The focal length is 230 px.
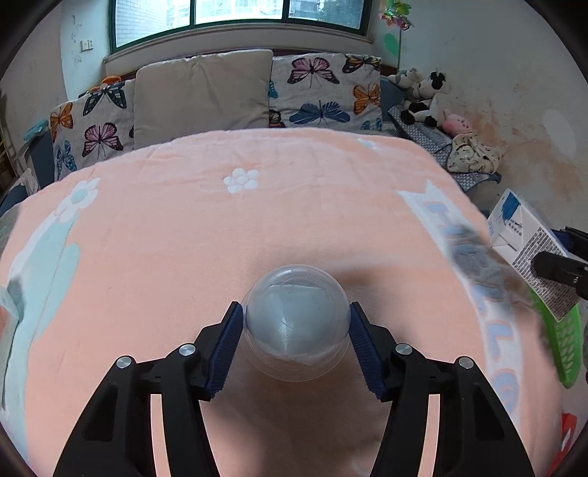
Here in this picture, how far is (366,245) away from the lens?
19.0 cm

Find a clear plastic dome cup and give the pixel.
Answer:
(296, 323)

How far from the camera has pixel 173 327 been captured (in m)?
0.13

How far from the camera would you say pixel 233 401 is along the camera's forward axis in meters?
0.11

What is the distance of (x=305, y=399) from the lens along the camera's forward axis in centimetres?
11.4

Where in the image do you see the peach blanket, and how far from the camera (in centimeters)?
[184, 235], 18.2 centimeters

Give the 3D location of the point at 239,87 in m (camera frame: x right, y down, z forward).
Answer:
(-0.207, -0.628, 0.694)

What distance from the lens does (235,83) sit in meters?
0.68

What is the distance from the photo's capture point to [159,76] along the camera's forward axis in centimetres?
57.9

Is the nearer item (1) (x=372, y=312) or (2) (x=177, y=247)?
(1) (x=372, y=312)

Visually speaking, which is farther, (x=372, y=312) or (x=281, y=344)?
(x=372, y=312)

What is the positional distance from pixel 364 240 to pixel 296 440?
0.16 metres

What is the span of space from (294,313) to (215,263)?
0.09 meters

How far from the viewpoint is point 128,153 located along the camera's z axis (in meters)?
0.27

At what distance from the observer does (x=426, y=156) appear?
1.056 ft

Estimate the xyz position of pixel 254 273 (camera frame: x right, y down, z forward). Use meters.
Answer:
(-0.029, 0.017, 0.165)

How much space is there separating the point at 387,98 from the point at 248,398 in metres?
1.33

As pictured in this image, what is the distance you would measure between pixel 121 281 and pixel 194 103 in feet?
2.71

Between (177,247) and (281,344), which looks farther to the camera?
(177,247)
